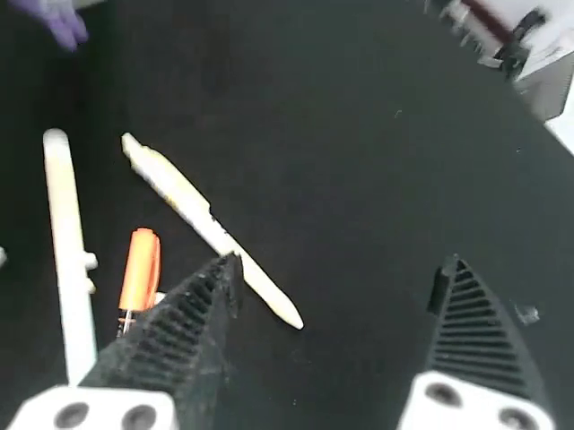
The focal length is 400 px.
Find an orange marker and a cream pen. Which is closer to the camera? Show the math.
Orange marker: pixel (138, 274), depth ≈ 21.1 cm
Cream pen: pixel (207, 224), depth ≈ 23.4 cm
Compare the depths: 21.1 < 23.4
Closer: orange marker
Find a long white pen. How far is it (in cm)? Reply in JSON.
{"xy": [67, 241], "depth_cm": 20.4}
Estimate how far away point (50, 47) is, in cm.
22.9
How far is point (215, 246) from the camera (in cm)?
23.2
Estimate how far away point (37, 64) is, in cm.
22.2
